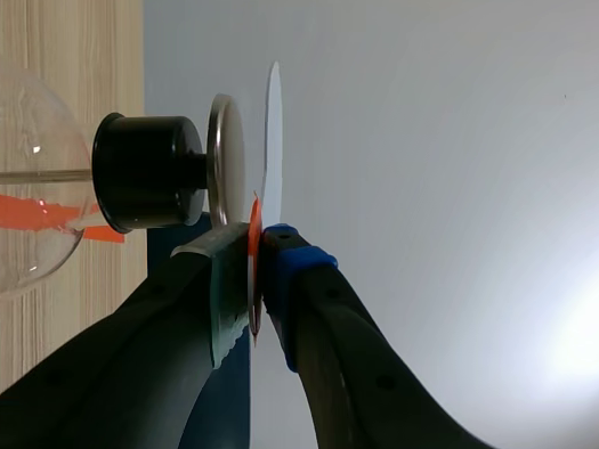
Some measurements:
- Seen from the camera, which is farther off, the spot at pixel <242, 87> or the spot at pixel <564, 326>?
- The spot at pixel <564, 326>.
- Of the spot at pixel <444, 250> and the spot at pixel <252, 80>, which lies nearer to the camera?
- The spot at pixel <252, 80>.
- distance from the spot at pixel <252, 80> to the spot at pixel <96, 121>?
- 55.6 cm.
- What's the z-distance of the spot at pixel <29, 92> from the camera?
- 32.1 cm.
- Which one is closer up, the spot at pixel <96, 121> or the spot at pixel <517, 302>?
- The spot at pixel <96, 121>.
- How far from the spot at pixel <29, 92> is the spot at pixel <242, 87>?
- 65.7 cm.
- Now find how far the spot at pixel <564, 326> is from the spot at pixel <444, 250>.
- 49.5 cm.
